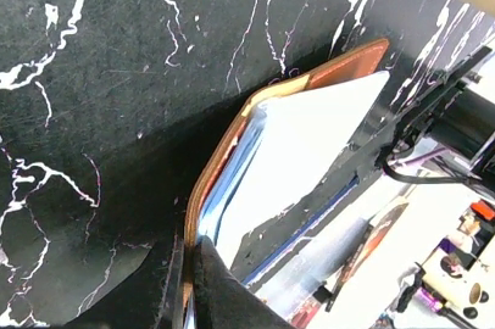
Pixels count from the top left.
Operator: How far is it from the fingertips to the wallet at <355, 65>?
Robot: 11.9 cm.
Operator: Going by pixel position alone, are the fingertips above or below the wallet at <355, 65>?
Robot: Below.
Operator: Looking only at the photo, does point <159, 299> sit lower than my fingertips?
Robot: Yes.
